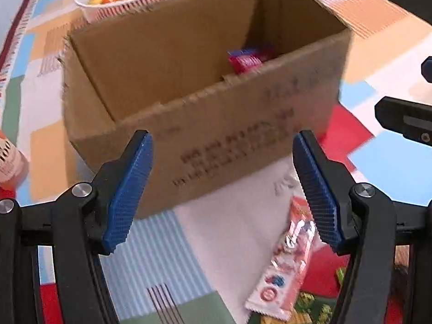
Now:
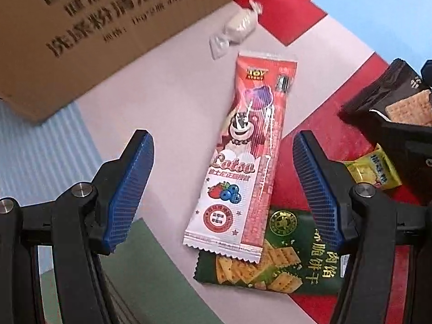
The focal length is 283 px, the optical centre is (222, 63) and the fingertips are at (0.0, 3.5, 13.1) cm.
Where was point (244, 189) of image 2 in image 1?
[286, 279]
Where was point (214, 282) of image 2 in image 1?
out of view
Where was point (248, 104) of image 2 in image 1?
[296, 231]
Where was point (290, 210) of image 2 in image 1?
[311, 293]
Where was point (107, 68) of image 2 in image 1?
[202, 192]
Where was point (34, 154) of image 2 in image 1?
[136, 241]
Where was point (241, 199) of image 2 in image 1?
[284, 285]
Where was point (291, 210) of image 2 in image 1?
[311, 293]
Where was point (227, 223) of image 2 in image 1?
[274, 297]
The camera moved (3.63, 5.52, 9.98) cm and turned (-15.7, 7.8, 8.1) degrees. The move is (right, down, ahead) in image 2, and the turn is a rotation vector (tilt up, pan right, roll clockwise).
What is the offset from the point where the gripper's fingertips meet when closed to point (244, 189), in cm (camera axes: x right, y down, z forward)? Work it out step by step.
Match in image 1: (286, 279)
Lens distortion: too large to triangulate
Depth by eye ≈ 13.0 cm
Right of the camera ≈ 1.1 cm
Down from the camera ≈ 6.2 cm
Offset = (right, down, depth) - fingertips = (1.1, 6.2, 13.0) - (0.0, 3.5, 13.1) = (1.1, 2.7, -0.1) cm
Between the fingers? no
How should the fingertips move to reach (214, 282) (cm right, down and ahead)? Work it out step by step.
Match in image 1: out of view, so can't triangulate
Depth by eye ≈ 11.2 cm
Right of the camera ≈ -0.4 cm
Down from the camera ≈ 11.1 cm
Offset = (right, down, depth) - fingertips = (-0.4, 11.1, 11.2) - (0.0, 3.5, 13.1) = (-0.4, 7.6, -1.9) cm
Between the fingers? no
